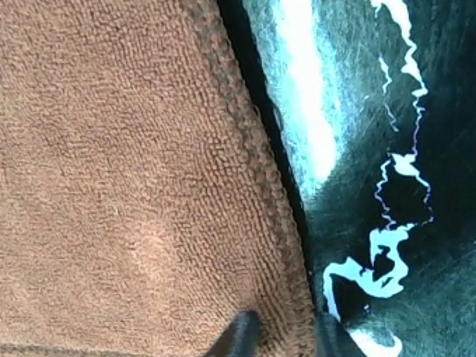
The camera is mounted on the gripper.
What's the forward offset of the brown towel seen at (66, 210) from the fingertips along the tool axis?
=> 1.1 in.
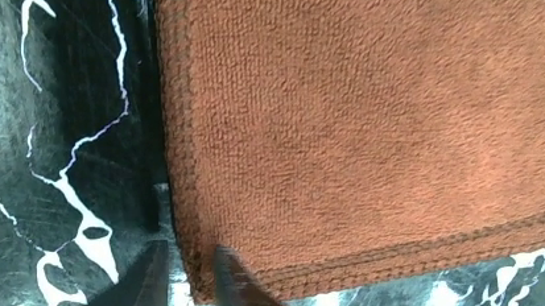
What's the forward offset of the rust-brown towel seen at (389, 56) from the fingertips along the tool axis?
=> 1.4 in.
